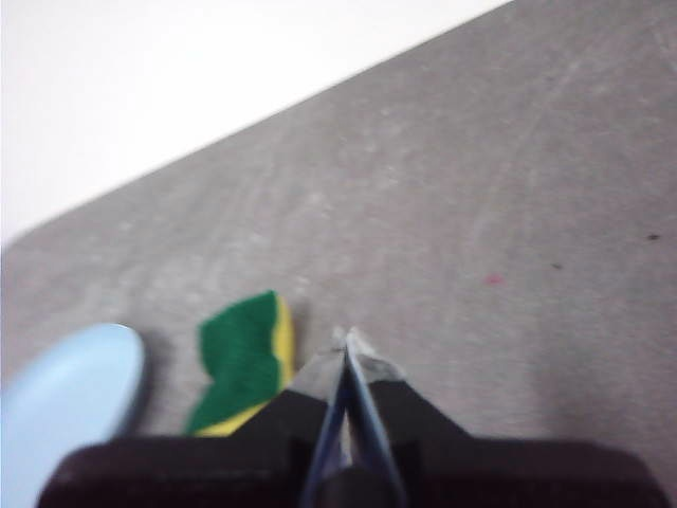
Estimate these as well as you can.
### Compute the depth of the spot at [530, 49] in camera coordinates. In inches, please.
20.6 inches.

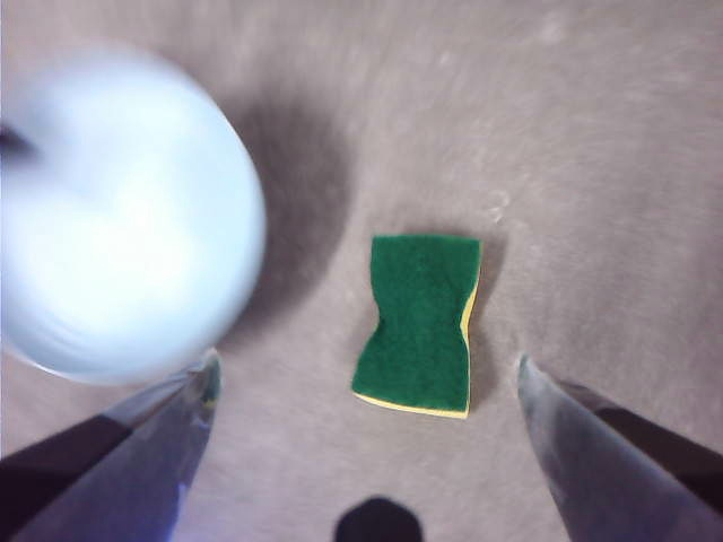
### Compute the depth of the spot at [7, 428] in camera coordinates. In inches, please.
15.6 inches.

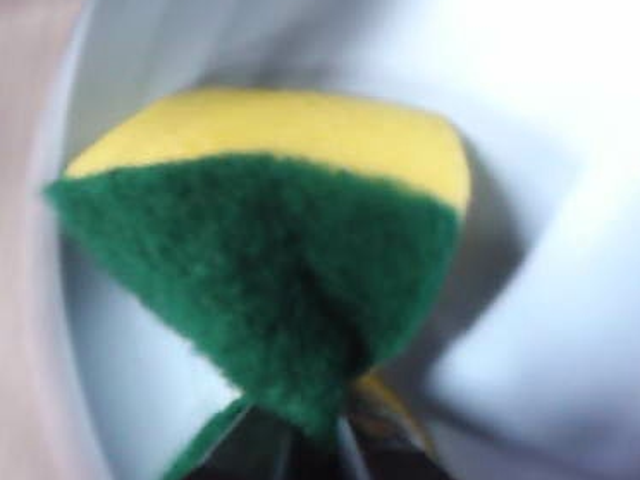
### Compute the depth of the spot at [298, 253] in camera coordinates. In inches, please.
4.7 inches.

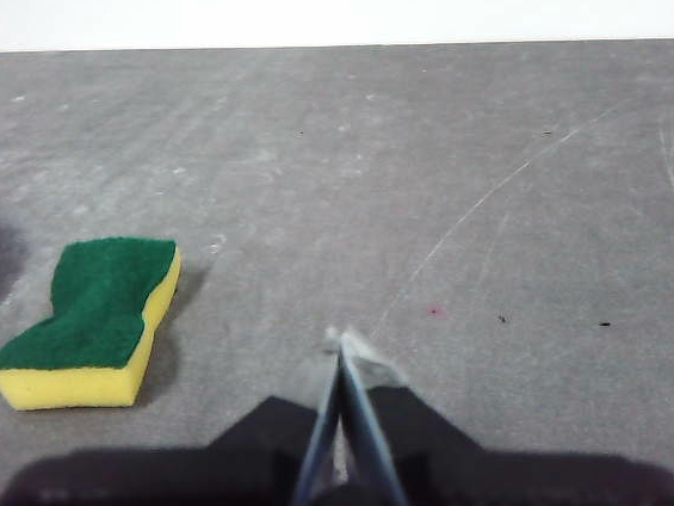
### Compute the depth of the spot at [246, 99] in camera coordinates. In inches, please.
23.6 inches.

